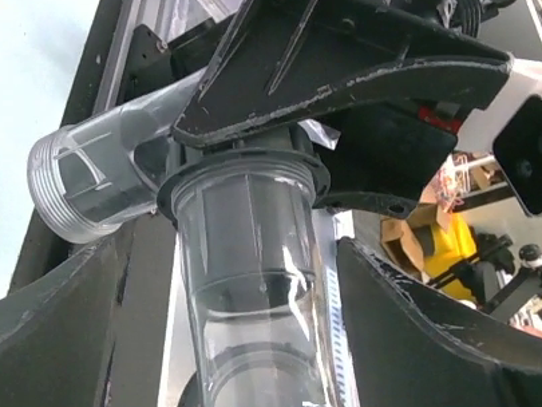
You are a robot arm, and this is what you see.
Query: How far does the camera sit from the spot at (408, 347)? Answer in m. Round it.
Result: 0.09
Query: What is the depth value of the spot at (261, 324)? Answer in m. Round it.
Result: 0.17
Query: I'm trying to tell which is farther from the camera, the spot at (412, 387) or the spot at (418, 220).
Result: spot at (418, 220)
Query: Answer this for the image: the spot at (316, 305) closer to the camera than the spot at (466, 280)? Return a boolean.
Result: true
Query: Range to the spot at (482, 177)? Answer in m. Round it.
Result: 4.03
Query: I need the actual distance from the spot at (412, 387) to the spot at (261, 324), not the on-screen one. Answer in m. Round it.
Result: 0.08
